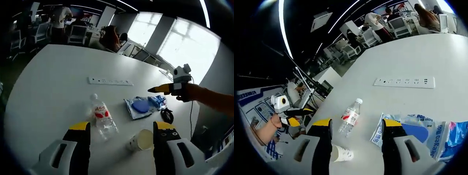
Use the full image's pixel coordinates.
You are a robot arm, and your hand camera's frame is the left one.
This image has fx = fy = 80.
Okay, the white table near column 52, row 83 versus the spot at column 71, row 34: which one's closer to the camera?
The white table near column 52, row 83.
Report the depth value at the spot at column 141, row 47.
120.2 inches.
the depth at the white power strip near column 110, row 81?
19.4 inches.
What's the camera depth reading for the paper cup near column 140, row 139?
7.9 inches.
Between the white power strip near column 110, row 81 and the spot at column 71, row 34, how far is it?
85.2 inches.
